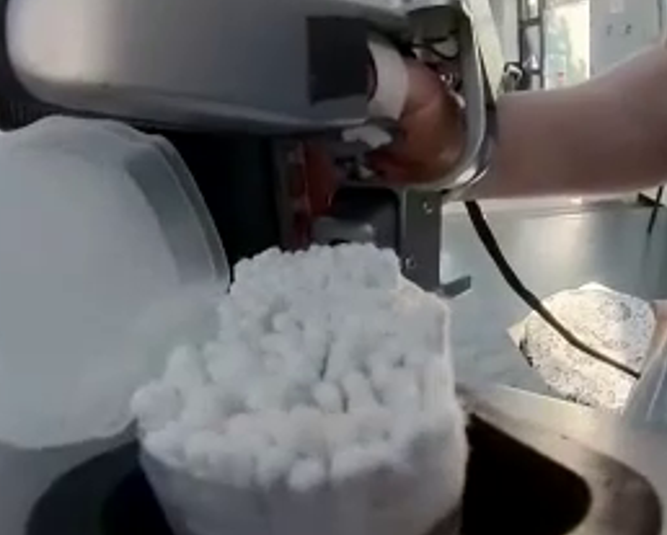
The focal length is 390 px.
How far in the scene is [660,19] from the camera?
1.904 m

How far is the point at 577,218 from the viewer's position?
7.871 feet

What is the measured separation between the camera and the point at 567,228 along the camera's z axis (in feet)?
7.470

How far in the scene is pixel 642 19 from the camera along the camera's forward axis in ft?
6.701

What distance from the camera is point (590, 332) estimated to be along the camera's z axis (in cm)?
77.9

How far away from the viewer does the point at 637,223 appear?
2.163 meters
